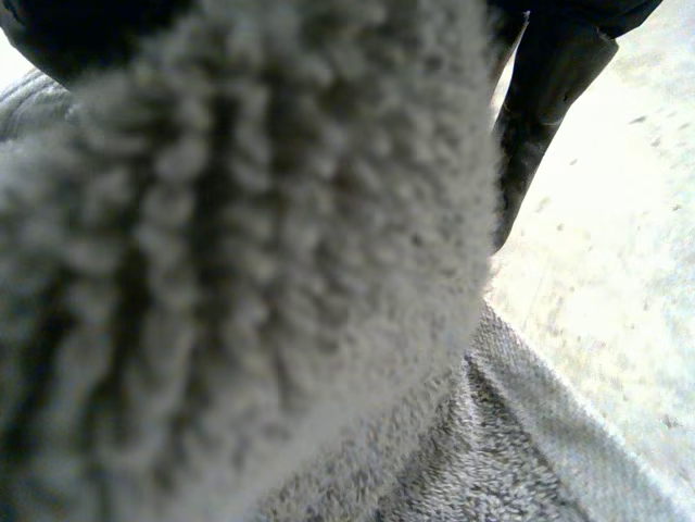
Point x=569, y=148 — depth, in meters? 0.698 m
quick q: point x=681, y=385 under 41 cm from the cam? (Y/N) N
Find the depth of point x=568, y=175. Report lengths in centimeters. 68.0 cm
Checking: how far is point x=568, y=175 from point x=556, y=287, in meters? 0.193 m
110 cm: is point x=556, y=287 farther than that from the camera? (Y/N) N
